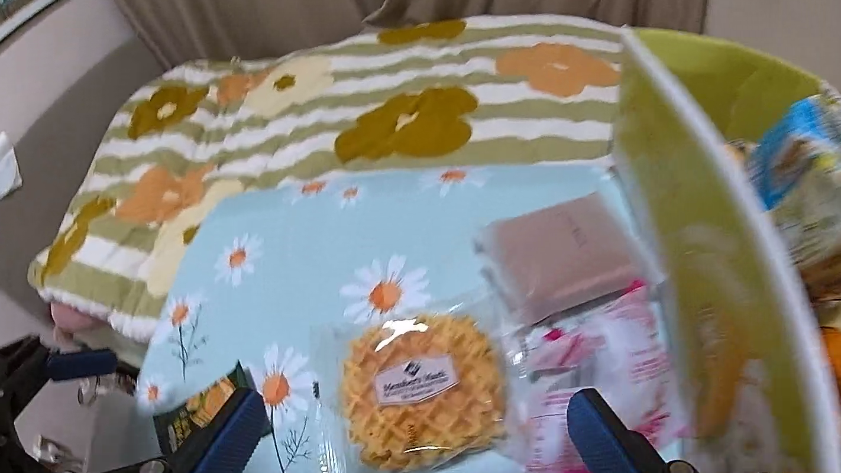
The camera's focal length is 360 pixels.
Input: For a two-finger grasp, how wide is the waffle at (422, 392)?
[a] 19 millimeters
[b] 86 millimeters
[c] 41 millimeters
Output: b
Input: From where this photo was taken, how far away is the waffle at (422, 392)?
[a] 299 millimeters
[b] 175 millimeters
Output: b
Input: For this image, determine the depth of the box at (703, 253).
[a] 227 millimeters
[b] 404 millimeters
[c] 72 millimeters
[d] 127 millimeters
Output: d
